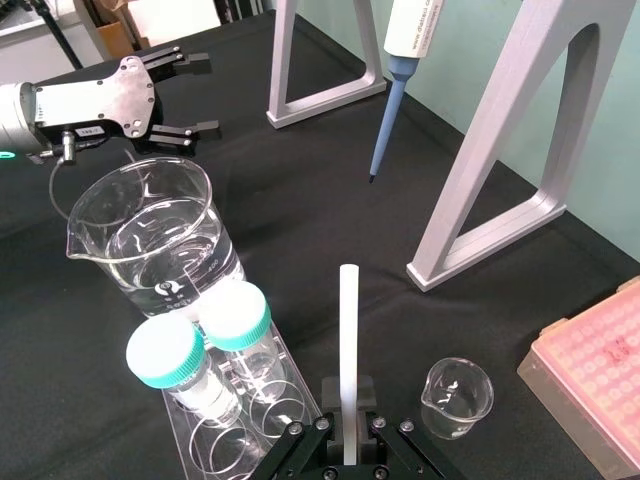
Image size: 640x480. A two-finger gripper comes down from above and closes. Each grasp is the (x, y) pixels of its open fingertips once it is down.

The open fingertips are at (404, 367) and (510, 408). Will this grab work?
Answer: Yes

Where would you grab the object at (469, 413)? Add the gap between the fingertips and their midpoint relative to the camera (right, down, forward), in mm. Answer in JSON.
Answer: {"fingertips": [[410, 375], [496, 433]], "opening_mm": 61, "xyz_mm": [83, 102, 254]}

